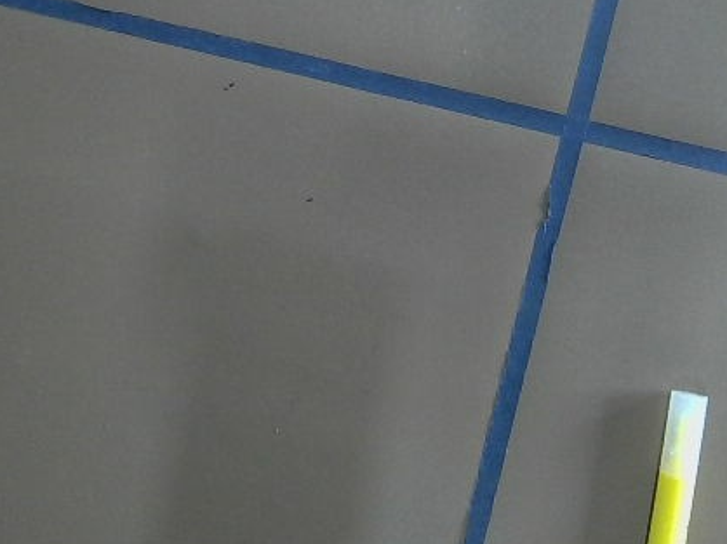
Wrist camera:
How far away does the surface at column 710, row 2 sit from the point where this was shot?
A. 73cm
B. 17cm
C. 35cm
C
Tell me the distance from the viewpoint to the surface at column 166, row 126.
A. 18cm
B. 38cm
B
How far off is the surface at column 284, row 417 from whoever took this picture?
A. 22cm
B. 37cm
B
